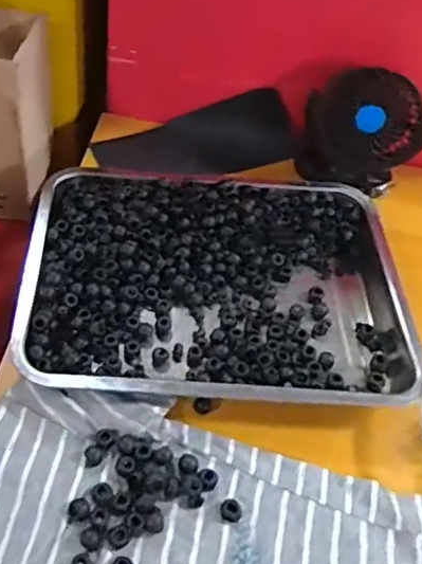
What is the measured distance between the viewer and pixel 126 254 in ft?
1.932

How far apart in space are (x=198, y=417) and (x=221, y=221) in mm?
198

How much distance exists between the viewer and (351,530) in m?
0.504

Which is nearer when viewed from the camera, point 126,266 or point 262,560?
point 262,560

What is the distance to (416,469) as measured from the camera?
21.47 inches

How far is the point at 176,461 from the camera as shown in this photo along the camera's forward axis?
506 mm

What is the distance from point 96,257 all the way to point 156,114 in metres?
0.272

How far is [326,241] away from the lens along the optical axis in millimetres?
663

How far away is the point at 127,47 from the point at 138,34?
0.021 meters

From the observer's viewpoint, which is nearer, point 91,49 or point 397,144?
point 397,144

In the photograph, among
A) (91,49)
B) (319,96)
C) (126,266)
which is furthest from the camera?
(91,49)

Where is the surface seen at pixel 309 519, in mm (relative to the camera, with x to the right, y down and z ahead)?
(70, 174, 506)

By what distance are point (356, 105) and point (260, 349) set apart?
11.30 inches

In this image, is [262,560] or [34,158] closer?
[262,560]

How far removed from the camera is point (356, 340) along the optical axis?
604 millimetres

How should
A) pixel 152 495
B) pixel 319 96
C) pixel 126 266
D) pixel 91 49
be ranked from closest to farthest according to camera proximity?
pixel 152 495
pixel 126 266
pixel 319 96
pixel 91 49

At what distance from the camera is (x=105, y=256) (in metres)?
0.581

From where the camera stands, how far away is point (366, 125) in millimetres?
662

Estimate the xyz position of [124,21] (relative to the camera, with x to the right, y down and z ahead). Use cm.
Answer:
(-9.7, -29.5, 67.3)

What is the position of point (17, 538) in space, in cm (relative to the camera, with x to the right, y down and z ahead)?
(-13.9, 18.1, 45.8)

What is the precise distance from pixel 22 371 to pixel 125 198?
211mm

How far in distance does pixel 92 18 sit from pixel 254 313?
16.46 inches

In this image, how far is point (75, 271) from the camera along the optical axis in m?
0.573
